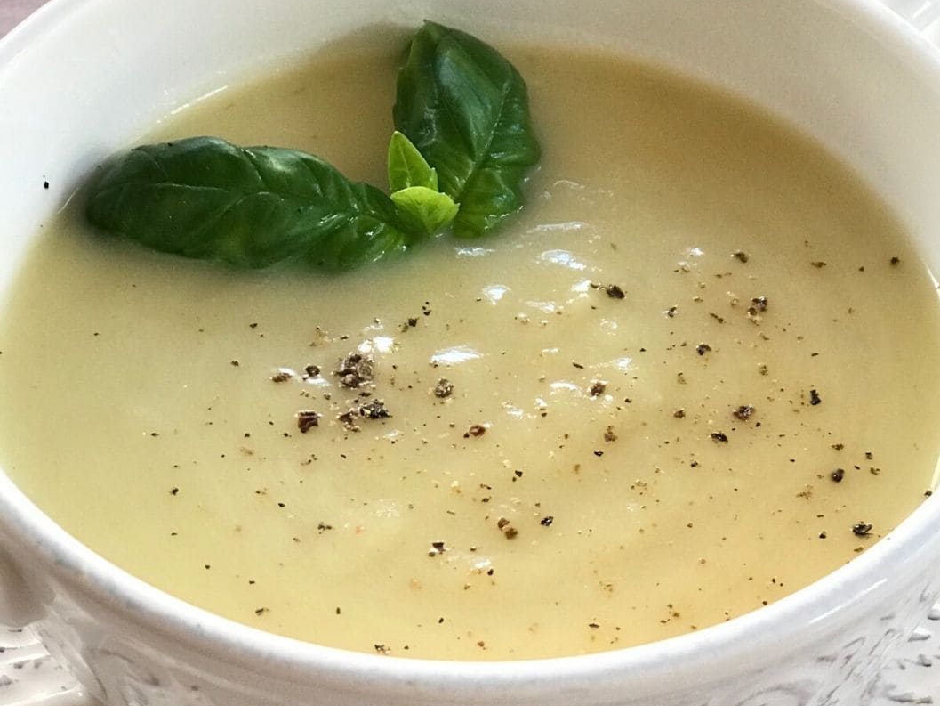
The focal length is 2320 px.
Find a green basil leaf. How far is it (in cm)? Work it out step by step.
Pixel: (245, 207)
Edge pixels: (94, 188), (411, 230)
Apparent size = √((411 - 94)² + (230 - 188)²) = 320 px
Actual size ≈ 4.0 cm
Depth = focal length · actual size / apparent size = 2320 · 4.0 / 320 = 29.0 cm
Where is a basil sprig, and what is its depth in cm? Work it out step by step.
Pixel: (315, 198)
Edge pixels: (100, 227), (529, 128)
Apparent size = √((529 - 100)² + (227 - 128)²) = 440 px
Actual size ≈ 5.6 cm
Depth = focal length · actual size / apparent size = 2320 · 5.6 / 440 = 29.5 cm
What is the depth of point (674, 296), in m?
0.29
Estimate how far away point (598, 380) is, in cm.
28.3
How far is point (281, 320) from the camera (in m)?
0.29
